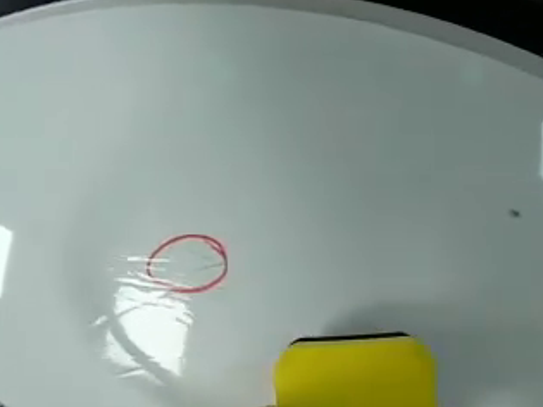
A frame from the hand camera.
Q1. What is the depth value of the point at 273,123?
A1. 16.7 cm

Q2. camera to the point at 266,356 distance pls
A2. 14.4 cm

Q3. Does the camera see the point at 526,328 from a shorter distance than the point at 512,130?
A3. yes

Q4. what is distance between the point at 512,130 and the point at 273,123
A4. 11.6 cm

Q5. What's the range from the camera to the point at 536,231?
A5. 13.3 cm

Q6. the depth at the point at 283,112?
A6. 16.7 cm

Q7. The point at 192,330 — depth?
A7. 15.2 cm

